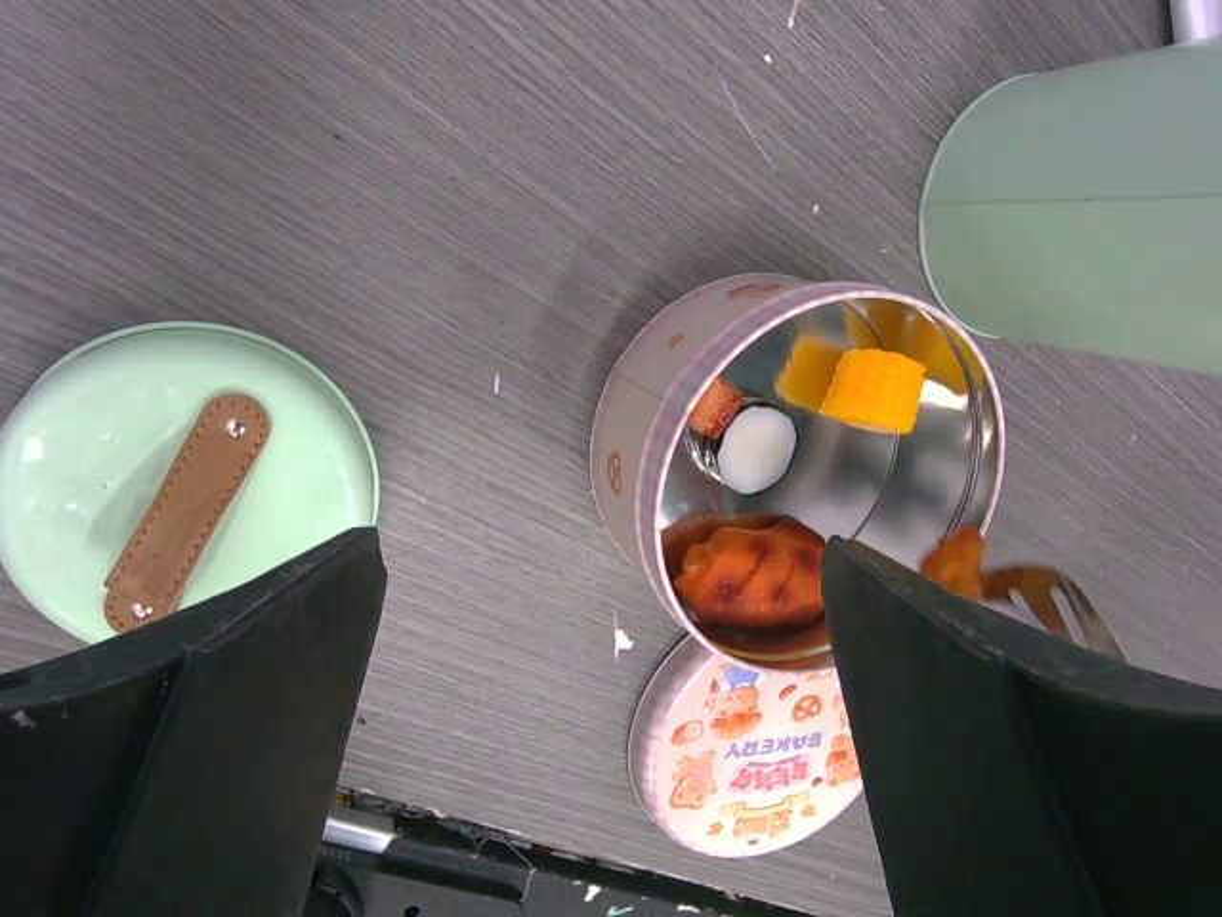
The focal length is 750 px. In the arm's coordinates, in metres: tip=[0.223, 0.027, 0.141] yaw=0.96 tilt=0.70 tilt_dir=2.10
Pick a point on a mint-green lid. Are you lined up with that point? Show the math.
Mint-green lid: at (90, 440)
Spot straight below the gripper: (485, 420)
Offset right in the picture ≈ -0.115 m
Offset up in the picture ≈ 0.006 m (measured parallel to the ground, though from here the point appears below the landing spot)
Picture right, in the arm's axes = (cos(yaw), sin(yaw)) = (cos(0.96), sin(0.96)) = (0.574, 0.819)
Picture up, in the arm's axes = (-sin(yaw), cos(yaw)) = (-0.819, 0.574)
Move = offset right * picture right + offset up * picture up = -0.115 * (0.574, 0.819) + 0.006 * (-0.819, 0.574) = (-0.071, -0.091) m
Goal = tip + move = (0.223, 0.027) + (-0.071, -0.091) = (0.152, -0.064) m
Distance to move = sqrt((-0.071)^2 + (-0.091)^2) = 0.115 m
Lined up (within 0.02 m)? 0.115 >= 0.02, so no
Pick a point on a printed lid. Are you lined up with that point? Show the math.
Printed lid: at (739, 753)
Spot straight below the gripper: (485, 420)
Offset right in the picture ≈ 0.107 m
Offset up in the picture ≈ -0.156 m
Picture right, in the arm's axes = (cos(yaw), sin(yaw)) = (cos(0.96), sin(0.96)) = (0.574, 0.819)
Picture up, in the arm's axes = (-sin(yaw), cos(yaw)) = (-0.819, 0.574)
Move = offset right * picture right + offset up * picture up = 0.107 * (0.574, 0.819) + (-0.156) * (-0.819, 0.574) = (0.189, -0.002) m
Goal = tip + move = (0.223, 0.027) + (0.189, -0.002) = (0.412, 0.025) m
Distance to move = sqrt(0.189^2 + (-0.002)^2) = 0.189 m
Lined up (within 0.02 m)? 0.189 >= 0.02, so no
